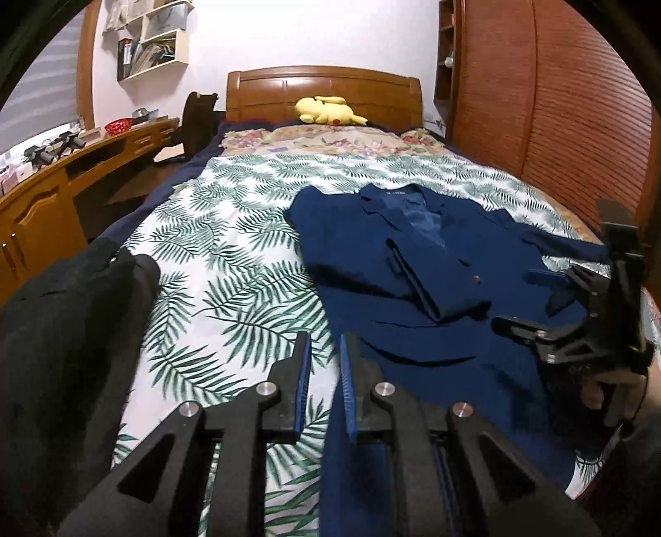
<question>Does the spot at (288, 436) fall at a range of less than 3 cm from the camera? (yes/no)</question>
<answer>No.</answer>
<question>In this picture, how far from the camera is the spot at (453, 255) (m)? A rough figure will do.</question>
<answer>The depth is 0.39 m.</answer>
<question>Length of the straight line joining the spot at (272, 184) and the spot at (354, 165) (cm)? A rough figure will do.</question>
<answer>They're about 34 cm apart.</answer>
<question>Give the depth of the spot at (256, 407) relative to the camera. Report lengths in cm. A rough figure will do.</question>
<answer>7 cm, roughly.</answer>
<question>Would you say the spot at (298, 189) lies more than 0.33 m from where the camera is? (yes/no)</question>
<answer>Yes.</answer>
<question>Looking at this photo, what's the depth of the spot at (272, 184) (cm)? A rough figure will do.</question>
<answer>Roughly 66 cm.</answer>
